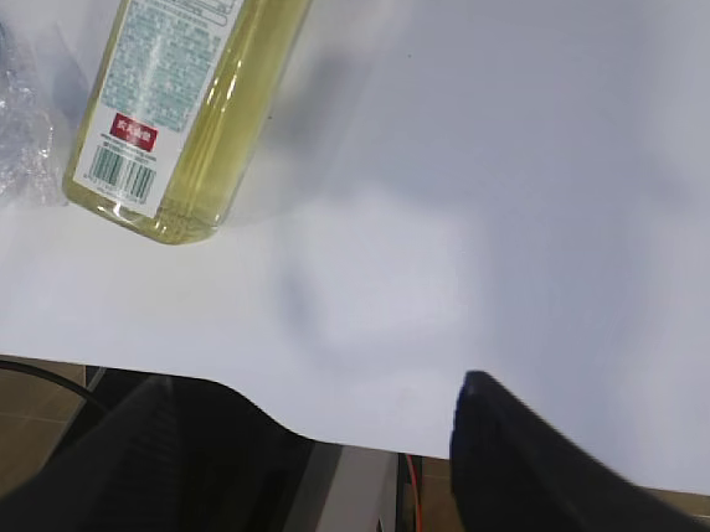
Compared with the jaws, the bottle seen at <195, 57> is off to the left.
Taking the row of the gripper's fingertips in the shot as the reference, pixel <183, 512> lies below it.
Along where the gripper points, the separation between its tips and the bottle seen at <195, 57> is 139 millimeters.
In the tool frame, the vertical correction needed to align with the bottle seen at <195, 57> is 49 millimeters up.
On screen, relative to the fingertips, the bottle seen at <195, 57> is higher.
